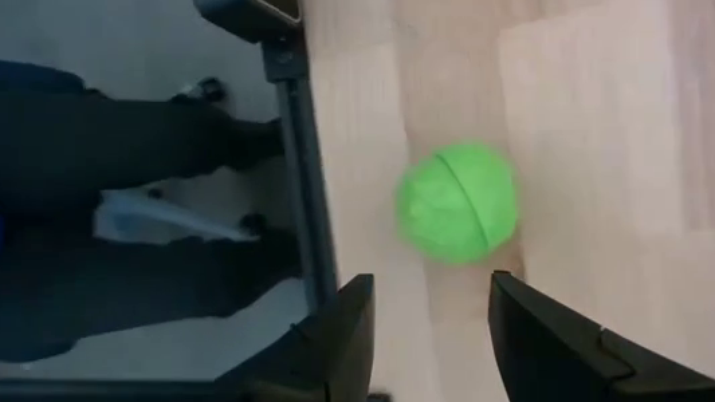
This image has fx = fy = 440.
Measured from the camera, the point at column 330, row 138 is twenty-two centimetres away.
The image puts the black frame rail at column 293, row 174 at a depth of twenty-three centimetres.
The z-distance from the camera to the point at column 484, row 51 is nineteen centimetres.
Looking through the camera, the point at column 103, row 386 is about four centimetres away.
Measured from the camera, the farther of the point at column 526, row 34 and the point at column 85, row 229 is the point at column 85, row 229.
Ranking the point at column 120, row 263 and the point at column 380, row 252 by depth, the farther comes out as the point at column 120, row 263.
